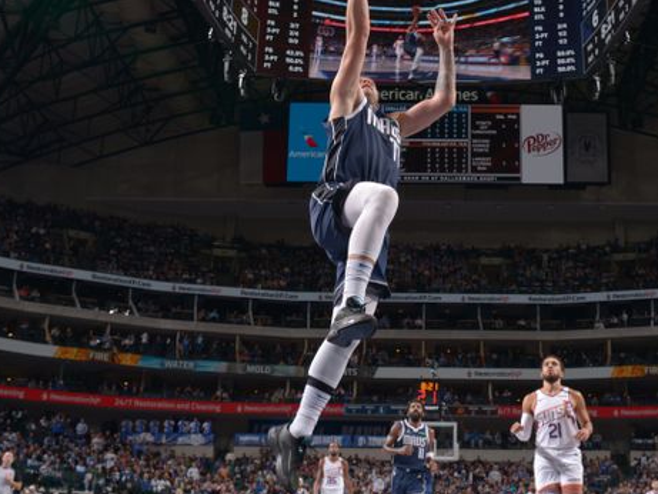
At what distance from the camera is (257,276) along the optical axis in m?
48.2

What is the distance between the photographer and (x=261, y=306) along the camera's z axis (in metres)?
49.0

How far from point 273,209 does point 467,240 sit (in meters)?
10.4

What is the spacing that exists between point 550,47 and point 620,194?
18.3 m

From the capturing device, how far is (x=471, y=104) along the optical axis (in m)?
35.9

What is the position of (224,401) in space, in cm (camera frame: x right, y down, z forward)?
(-465, 698, 4396)

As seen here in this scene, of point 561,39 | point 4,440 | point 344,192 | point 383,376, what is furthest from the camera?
point 383,376

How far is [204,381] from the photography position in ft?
157

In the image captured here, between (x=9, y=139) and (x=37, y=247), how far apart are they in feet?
17.5

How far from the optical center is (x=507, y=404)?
4378 cm

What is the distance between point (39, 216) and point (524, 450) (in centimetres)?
2575

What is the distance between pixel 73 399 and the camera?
42.2 meters

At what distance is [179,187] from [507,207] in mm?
16568

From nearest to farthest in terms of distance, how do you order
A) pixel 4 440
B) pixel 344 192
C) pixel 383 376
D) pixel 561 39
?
pixel 344 192 < pixel 561 39 < pixel 4 440 < pixel 383 376

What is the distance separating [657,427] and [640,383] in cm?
249

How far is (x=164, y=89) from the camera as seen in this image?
43.5 metres

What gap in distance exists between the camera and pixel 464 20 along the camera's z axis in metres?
32.6

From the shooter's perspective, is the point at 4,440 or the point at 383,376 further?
the point at 383,376

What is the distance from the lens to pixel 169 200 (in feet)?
161

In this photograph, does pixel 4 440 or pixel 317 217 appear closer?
pixel 317 217

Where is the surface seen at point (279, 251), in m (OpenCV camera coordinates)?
(-2.55, 0.25, 50.01)

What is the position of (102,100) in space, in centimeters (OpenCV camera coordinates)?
(-1033, -671, 4468)

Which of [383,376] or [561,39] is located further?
[383,376]
